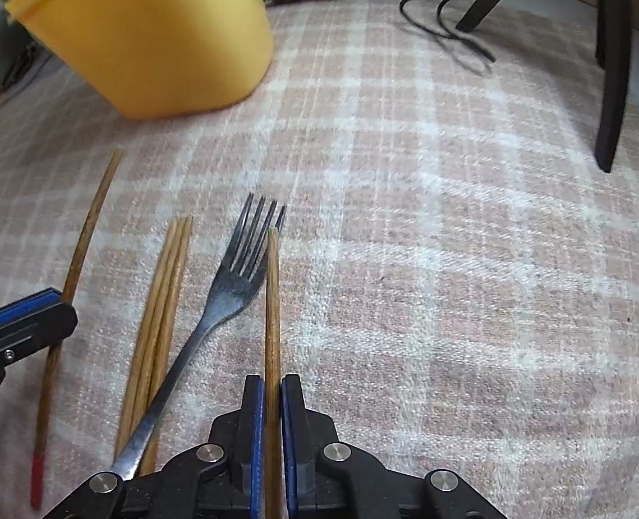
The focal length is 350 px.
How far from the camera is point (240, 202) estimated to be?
17.5 centimetres

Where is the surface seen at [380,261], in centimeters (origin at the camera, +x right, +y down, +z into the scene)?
(2.7, 0.0, 15.2)

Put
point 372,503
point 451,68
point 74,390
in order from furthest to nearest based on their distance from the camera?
point 451,68 → point 74,390 → point 372,503

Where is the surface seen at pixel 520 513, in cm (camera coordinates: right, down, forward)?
(9.1, 10.2, 9.8)

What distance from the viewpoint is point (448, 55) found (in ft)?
0.655

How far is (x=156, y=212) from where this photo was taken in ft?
0.601

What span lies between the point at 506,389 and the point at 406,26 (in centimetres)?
25.1

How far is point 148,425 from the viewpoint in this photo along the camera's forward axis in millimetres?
133

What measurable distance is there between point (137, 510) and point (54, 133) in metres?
0.349

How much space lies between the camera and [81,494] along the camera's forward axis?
0.160 ft

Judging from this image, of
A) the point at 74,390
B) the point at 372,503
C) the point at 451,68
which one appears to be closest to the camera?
the point at 372,503

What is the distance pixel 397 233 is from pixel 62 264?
0.680 ft

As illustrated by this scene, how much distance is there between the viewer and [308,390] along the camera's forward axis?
0.135 metres

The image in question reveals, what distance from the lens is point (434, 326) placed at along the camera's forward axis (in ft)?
0.449

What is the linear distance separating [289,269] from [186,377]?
70 millimetres

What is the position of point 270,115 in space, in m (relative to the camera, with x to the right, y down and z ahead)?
(-0.027, -0.088, 0.197)

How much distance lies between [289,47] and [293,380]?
0.230m

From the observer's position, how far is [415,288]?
0.475 ft

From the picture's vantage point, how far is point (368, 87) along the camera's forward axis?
0.194 meters

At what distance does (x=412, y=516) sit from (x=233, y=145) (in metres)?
0.195

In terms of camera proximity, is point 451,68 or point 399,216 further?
point 451,68

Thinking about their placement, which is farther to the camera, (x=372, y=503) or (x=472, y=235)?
(x=472, y=235)

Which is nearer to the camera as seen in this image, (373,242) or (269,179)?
(373,242)
